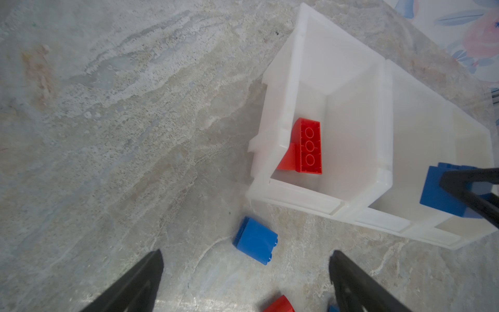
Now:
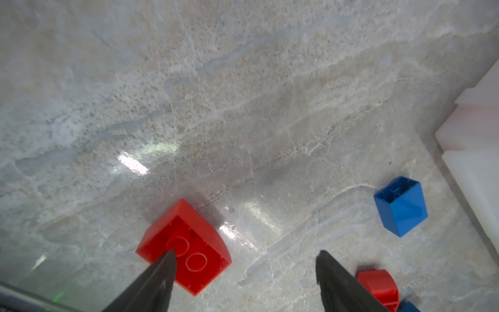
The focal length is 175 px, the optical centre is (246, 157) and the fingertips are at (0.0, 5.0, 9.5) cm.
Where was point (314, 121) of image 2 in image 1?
[141, 226]
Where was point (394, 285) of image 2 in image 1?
[291, 306]
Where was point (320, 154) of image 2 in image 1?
[161, 244]
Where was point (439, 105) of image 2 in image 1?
[241, 157]
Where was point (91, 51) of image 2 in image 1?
out of view
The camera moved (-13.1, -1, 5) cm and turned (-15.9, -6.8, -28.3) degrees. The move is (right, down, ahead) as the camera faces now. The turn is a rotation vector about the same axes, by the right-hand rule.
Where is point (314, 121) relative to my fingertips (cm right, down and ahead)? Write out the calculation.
In image 1: (141, 226)
Lens distortion: small
With the camera's turn undone = (141, 226) rotated by (15.9, 6.8, 28.3) degrees = (163, 127)
Shift in x = 163 - 314 = -151 px
Pixels from centre = 163 - 246 = -83 px
Depth = (focal length * move right - pixels from centre * move ahead) / shift = (175 * (-13.1) - (-83) * 5) / (-151) = (-2292.5 - (-415)) / (-151) = -1877.5 / (-151) = 12.4 cm
Right of the camera: about 4.8 cm
Down from the camera: about -2.4 cm
Offset = (right, down, depth) - fingertips = (4.8, -2.4, 12.4) - (0.0, 5.0, 9.5) = (4.8, -7.4, 2.9) cm
Would closing now pinch that exact spot? no
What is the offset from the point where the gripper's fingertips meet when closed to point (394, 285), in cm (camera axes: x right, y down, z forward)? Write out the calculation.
In image 1: (291, 306)
Lens distortion: small
With the camera's turn undone = (291, 306) rotated by (15.9, 6.8, 28.3) degrees = (249, 246)
Shift in x = 249 - 394 = -145 px
Pixels from centre = 249 - 246 = 3 px
Depth = (focal length * move right - pixels from centre * move ahead) / shift = (175 * (-13.1) - 3 * 5) / (-145) = (-2292.5 - 15) / (-145) = -2307.5 / (-145) = 15.9 cm
Right of the camera: about 13.5 cm
Down from the camera: about 10.9 cm
Offset = (right, down, depth) - fingertips = (13.5, 10.9, 15.9) - (0.0, 5.0, 9.5) = (13.5, 5.9, 6.4) cm
Would closing now pinch that exact spot? no
